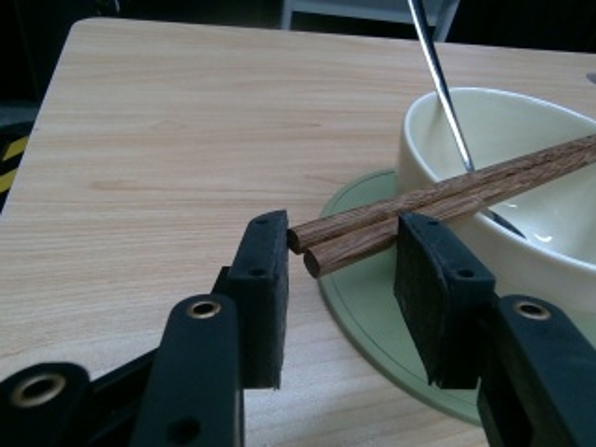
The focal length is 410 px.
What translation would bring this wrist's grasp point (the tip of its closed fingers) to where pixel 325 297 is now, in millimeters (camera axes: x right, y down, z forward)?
(1, 25, 68)

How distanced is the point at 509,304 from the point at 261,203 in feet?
0.539

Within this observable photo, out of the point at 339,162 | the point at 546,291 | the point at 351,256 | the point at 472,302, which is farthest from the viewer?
the point at 339,162

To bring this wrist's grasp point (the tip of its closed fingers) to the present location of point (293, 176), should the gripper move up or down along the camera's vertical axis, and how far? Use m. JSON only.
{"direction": "up", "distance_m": 0.036}

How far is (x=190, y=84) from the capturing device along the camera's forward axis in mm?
302

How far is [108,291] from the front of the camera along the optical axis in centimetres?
16.9

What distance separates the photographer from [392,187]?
0.244m

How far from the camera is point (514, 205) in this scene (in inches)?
8.61

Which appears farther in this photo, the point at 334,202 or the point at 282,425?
the point at 334,202

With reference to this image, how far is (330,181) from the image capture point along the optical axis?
9.59 inches

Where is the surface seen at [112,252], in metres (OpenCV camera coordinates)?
(-0.084, 0.013, 0.183)

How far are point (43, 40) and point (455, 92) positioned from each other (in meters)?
1.309

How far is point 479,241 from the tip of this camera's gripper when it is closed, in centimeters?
4.6

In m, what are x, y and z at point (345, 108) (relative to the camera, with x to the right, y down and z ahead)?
(0.037, -0.089, 0.312)

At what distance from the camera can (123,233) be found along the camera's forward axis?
19.2 centimetres

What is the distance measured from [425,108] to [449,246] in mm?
121

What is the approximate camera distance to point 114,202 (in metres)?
0.205

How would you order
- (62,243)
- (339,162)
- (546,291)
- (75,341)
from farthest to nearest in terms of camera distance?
(339,162) → (62,243) → (75,341) → (546,291)

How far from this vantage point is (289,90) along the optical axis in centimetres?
32.0

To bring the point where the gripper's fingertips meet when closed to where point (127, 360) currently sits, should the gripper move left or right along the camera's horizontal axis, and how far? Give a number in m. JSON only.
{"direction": "left", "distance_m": 0.074}

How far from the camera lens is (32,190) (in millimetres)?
203

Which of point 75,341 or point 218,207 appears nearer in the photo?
point 75,341

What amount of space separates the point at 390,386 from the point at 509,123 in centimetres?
14.7

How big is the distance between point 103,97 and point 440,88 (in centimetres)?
21.5

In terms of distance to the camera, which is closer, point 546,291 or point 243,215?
point 546,291

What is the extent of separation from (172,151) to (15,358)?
13.6cm

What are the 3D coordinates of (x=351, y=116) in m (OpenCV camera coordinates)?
(0.040, -0.081, 0.304)
